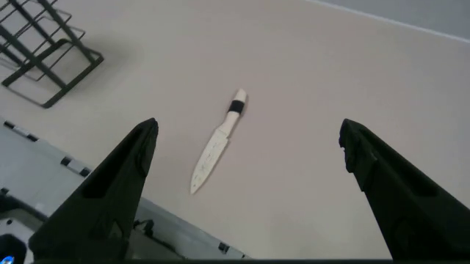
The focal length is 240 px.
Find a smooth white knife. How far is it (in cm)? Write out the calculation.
Position in the image: (214, 149)
Endpoints: (190, 190), (246, 93)
Apparent span = sqrt((246 - 190)**2 + (190 - 93)**2) = 112 px
Physical span ~ 18.2 cm
Distance = focal length * physical span / apparent span = 240 * 18.2 / 112 = 39.0 cm
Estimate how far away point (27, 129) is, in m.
0.420
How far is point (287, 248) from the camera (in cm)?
31.9
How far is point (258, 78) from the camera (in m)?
0.432
